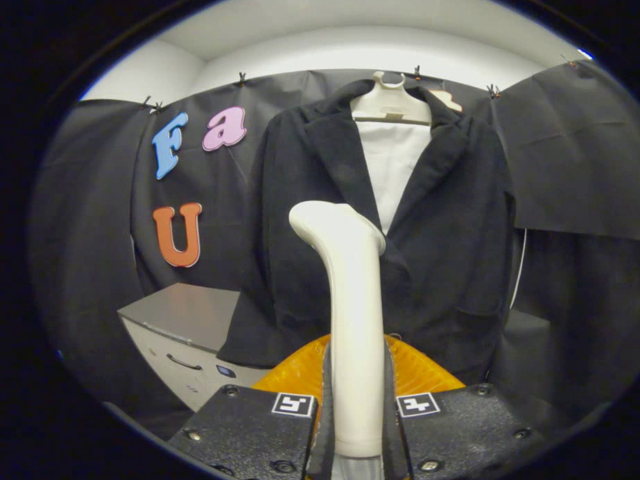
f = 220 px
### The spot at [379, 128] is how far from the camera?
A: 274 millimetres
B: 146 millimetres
A

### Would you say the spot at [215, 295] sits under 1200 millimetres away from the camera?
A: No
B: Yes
B

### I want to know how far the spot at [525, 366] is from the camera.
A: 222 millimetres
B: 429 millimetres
B

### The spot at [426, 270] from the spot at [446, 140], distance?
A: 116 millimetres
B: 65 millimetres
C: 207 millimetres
C

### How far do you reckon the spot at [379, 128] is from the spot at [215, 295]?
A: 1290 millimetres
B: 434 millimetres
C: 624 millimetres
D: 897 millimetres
C

